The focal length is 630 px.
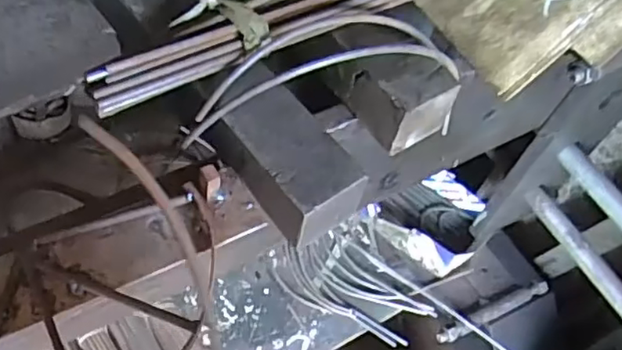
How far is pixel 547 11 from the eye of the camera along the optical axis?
0.466 metres

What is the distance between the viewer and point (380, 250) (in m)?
1.013

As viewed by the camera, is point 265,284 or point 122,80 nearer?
point 122,80

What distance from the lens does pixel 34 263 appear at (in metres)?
0.353

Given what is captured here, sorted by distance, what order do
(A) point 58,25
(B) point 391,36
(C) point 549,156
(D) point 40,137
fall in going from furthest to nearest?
(D) point 40,137 > (C) point 549,156 > (A) point 58,25 > (B) point 391,36

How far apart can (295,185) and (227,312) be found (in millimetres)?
602

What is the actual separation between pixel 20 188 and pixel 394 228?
0.947 meters

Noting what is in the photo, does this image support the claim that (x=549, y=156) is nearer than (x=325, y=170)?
No

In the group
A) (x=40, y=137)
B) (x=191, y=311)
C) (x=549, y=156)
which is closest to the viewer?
(x=549, y=156)

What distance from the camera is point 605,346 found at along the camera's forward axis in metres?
1.116

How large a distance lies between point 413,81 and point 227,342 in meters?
0.599

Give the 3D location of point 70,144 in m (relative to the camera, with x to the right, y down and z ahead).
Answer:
(-0.593, -0.075, 1.491)

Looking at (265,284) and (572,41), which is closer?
(572,41)

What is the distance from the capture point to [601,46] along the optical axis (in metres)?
0.443

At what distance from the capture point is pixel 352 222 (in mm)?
1019

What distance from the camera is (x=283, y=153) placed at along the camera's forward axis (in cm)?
37.4

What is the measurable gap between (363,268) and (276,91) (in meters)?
0.631

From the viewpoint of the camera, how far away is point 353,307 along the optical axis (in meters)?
0.951

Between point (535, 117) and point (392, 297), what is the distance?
1.242ft

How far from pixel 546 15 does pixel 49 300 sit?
0.386 meters

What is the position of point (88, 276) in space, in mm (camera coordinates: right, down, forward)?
(-130, 59, 355)

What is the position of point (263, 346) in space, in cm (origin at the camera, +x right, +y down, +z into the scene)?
(-6.9, 24.7, 90.3)

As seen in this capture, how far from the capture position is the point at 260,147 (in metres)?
0.374
